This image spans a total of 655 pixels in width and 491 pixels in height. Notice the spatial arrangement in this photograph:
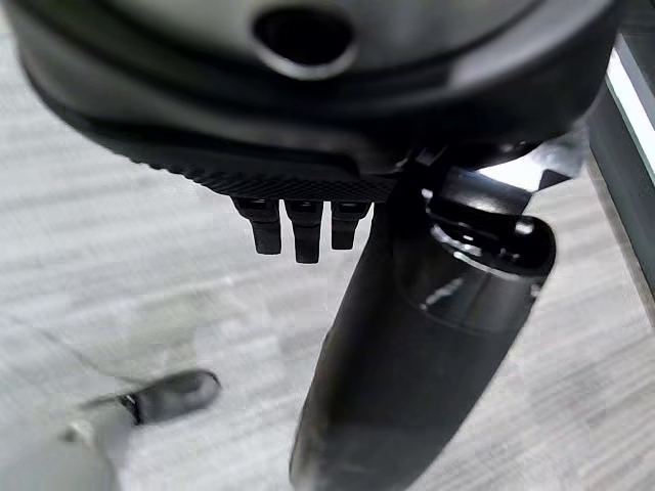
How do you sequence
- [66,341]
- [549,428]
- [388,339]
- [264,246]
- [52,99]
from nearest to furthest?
[52,99], [388,339], [264,246], [66,341], [549,428]

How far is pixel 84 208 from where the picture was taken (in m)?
0.54

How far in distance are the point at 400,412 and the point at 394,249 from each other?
0.05 meters

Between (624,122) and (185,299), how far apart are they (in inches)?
46.74

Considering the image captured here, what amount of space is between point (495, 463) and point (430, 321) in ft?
2.46

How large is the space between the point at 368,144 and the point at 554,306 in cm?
86.7

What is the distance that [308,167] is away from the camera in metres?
0.07

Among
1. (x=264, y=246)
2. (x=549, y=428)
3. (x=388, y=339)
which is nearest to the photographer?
(x=388, y=339)

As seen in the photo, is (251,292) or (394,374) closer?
(394,374)

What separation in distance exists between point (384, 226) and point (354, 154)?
0.02 m

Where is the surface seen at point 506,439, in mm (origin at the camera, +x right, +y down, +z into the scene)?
(346, 385, 653)

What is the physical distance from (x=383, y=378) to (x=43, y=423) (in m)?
0.63

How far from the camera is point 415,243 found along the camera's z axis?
0.08 meters

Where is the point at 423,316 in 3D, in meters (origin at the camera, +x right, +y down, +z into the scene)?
(0.021, 0.015, 0.080)

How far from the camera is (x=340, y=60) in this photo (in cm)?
5.0

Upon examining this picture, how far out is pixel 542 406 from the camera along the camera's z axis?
2.271 ft

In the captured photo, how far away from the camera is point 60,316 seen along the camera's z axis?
0.50 meters

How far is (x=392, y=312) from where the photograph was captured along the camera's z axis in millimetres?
84

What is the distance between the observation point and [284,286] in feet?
1.93

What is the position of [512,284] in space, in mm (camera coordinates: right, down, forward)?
(40, 6, 72)

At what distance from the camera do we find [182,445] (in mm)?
506

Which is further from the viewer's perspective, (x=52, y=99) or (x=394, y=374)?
(x=394, y=374)

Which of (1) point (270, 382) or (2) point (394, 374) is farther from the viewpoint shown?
(1) point (270, 382)
